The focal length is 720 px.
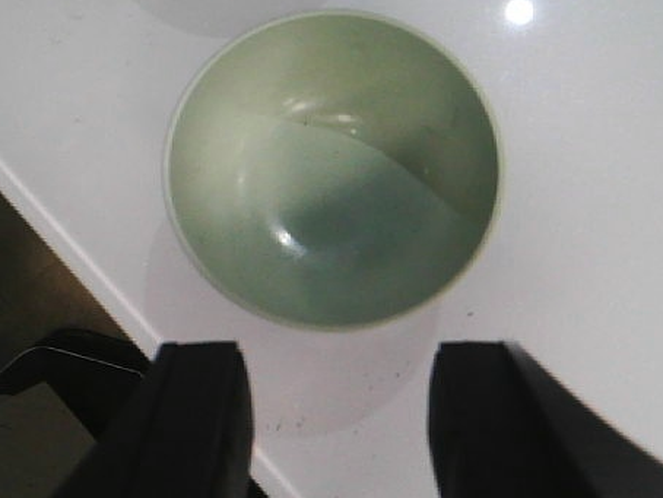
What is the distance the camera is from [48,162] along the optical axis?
1.122 feet

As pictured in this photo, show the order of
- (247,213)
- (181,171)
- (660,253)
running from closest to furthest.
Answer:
(181,171), (247,213), (660,253)

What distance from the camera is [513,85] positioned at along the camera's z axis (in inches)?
13.64

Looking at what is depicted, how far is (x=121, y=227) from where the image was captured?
1.101 ft

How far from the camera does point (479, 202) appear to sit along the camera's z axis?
0.28 m

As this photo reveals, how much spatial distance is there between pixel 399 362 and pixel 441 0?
180 mm

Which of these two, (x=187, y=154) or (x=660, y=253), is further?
(x=660, y=253)

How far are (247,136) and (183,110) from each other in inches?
1.62

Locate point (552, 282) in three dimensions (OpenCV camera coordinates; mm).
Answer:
(100, 15, 328)

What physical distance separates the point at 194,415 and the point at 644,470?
0.172 feet

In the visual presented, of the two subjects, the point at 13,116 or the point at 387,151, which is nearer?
the point at 387,151

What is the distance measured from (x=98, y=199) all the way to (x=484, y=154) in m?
0.18

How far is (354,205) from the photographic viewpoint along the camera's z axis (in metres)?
0.32

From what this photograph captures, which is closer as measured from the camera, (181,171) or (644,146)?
(181,171)

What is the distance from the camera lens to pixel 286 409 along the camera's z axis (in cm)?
31.9

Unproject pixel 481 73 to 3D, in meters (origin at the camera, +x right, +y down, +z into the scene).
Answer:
(0.073, -0.085, 0.348)

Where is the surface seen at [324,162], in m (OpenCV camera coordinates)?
(-0.003, -0.039, 0.321)

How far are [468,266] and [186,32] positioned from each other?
0.19 metres

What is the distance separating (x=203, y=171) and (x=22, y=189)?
107 millimetres

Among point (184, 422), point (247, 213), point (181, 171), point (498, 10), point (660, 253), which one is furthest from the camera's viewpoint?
point (498, 10)

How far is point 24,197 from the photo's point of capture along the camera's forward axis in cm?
34.0

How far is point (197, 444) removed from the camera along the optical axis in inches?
3.45

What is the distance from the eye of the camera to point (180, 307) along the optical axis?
12.91 inches
